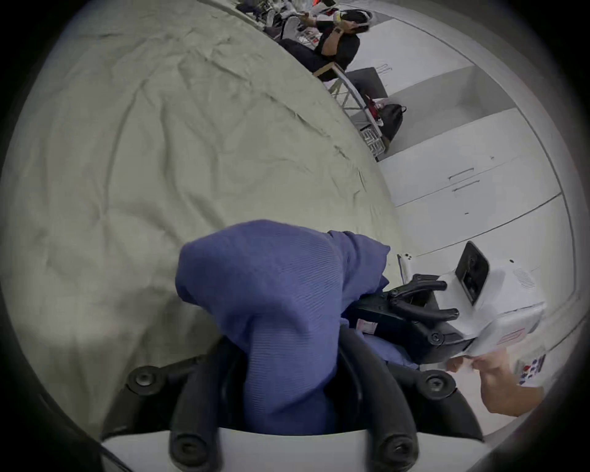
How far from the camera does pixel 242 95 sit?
6.05 inches

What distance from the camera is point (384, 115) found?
4.580 feet

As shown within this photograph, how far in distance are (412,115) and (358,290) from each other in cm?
251.7

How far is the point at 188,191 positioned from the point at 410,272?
0.773 meters

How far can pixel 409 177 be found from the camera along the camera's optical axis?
4.061ft

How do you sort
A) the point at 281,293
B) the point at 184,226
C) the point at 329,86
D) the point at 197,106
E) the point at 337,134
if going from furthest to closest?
1. the point at 329,86
2. the point at 337,134
3. the point at 197,106
4. the point at 184,226
5. the point at 281,293

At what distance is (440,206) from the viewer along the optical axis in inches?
42.19

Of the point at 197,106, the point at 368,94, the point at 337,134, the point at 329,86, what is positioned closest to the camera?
the point at 197,106

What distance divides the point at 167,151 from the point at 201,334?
108 mm

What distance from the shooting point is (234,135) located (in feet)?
0.426

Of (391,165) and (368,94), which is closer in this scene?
(368,94)

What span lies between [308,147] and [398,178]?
4.704 ft

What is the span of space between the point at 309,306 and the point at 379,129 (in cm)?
155.9

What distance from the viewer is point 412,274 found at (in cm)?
62.1

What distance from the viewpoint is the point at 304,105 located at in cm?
30.5

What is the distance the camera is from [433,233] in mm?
1112

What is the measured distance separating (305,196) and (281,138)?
7.9 centimetres

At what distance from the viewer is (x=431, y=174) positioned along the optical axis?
3.637 ft

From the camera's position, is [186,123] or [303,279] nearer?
[303,279]

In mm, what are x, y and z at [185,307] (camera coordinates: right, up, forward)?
(-55, -35, 72)

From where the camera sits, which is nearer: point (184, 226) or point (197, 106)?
point (184, 226)

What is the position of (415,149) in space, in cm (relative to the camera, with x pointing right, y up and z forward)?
(106.1, 77.2, 118.6)

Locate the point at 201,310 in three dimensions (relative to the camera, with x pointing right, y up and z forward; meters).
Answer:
(-0.049, -0.038, 0.077)
